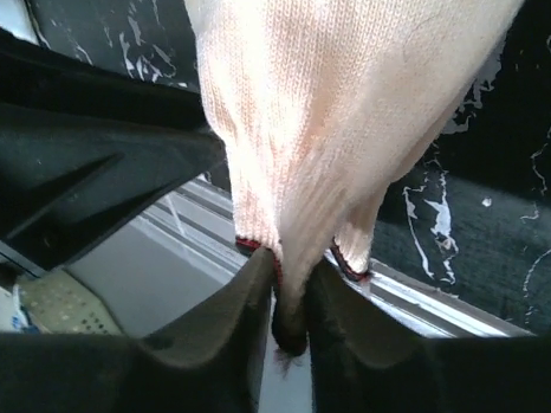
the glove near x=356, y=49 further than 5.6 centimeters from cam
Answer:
yes
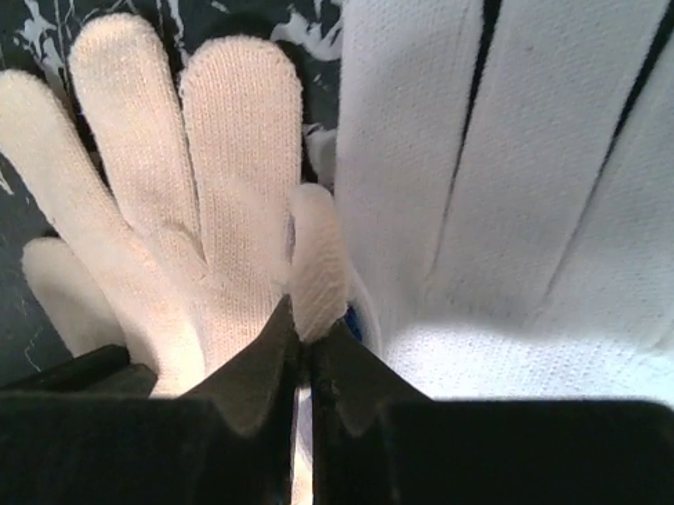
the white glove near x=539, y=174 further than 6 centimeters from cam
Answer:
yes
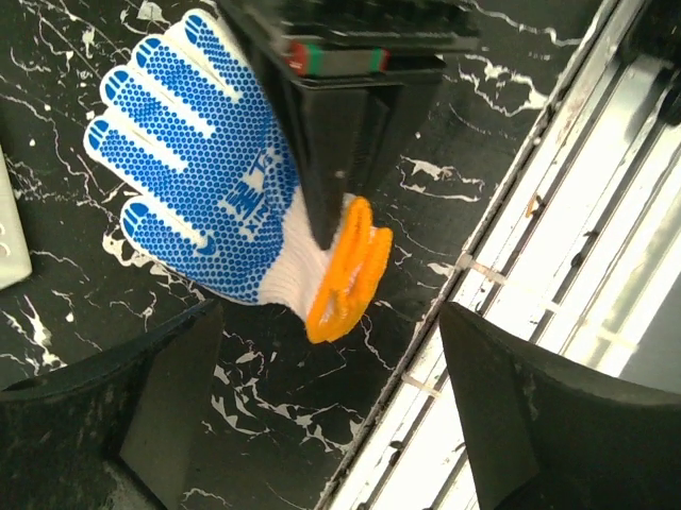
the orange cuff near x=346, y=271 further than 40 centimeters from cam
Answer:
no
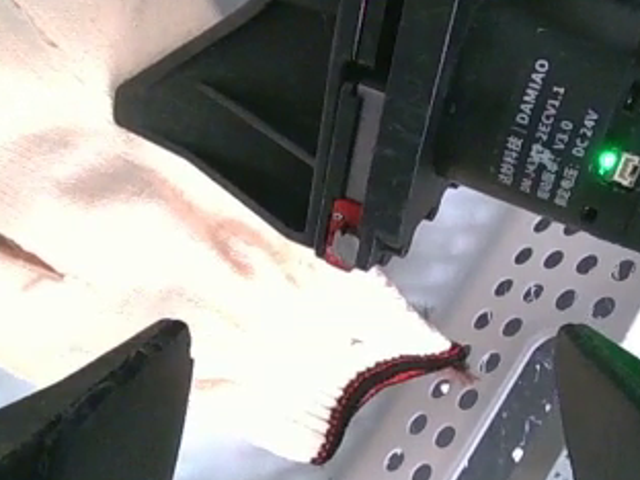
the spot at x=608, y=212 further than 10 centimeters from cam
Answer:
yes
